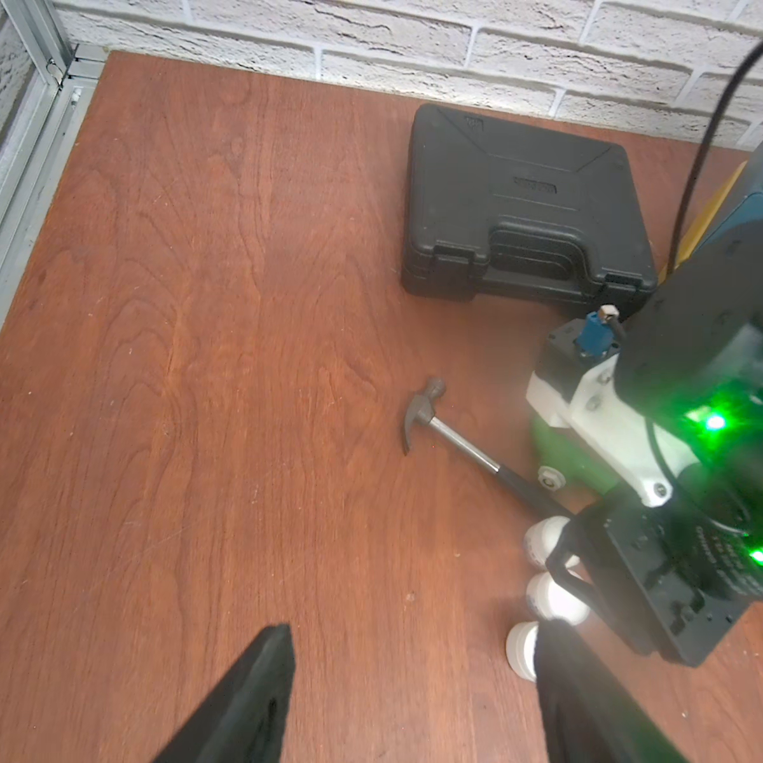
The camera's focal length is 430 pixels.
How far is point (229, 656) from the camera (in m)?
0.276
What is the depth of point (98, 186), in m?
0.407
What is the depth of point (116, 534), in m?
0.294
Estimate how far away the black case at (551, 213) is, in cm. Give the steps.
Actual size: about 22.0 cm
Edge pixels: (408, 198), (642, 223)
Apparent size = sqrt((642 - 408)^2 + (223 - 198)^2) = 235 px
Distance from the camera = focal length * actual size / apparent size = 430 * 22.0 / 235 = 40.3 cm
